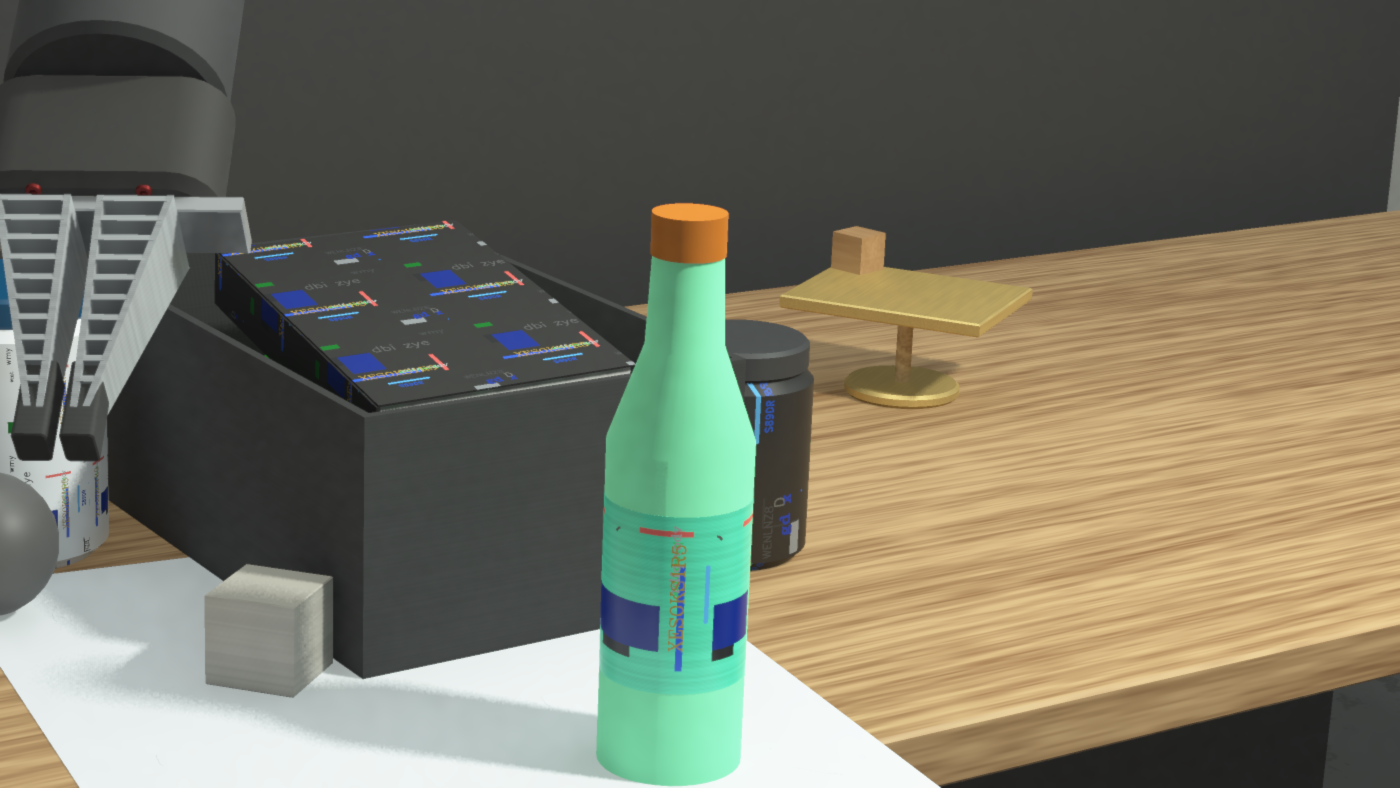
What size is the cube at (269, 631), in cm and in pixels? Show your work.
Real size ~ 5.6 cm
Endpoints: (205, 631), (332, 631)
Size in the image = 332 - 205 = 127 px
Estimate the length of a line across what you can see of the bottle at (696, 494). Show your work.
Real size ~ 5.9 cm
Endpoints: (604, 491), (753, 497)
Size in the image = sqrt((753 - 604)**2 + (497 - 491)**2) = 149 px
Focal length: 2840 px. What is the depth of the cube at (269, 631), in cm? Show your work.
Depth = focal length * real size / size in the image = 2840 * 5.6 / 127 = 125.2 cm
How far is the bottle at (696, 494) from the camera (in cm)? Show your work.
Depth = focal length * real size / size in the image = 2840 * 5.9 / 149 = 112.5 cm
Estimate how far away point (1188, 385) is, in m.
1.743
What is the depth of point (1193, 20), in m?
2.167
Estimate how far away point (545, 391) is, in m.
1.260
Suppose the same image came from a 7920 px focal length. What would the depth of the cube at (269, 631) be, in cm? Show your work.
Depth = focal length * real size / size in the image = 7920 * 5.6 / 127 = 349.2 cm
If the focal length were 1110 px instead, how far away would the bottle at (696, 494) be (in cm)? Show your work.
Depth = focal length * real size / size in the image = 1110 * 5.9 / 149 = 44.0 cm
